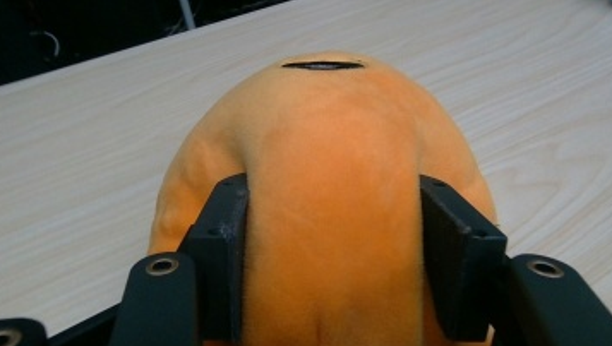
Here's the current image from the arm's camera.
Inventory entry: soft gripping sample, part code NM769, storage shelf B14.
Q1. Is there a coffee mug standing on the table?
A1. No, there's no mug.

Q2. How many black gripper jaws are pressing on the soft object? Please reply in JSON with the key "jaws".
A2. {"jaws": 2}

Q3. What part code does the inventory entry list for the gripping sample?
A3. The part code listed is NM769.

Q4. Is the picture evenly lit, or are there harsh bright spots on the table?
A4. The lighting is soft and fairly even, with no harsh bright spots on the table.

Q5. Straight-line distance, the plush toy @ (336, 228) to pixel (523, 11) (centimetres)?
A5. 40.9 centimetres

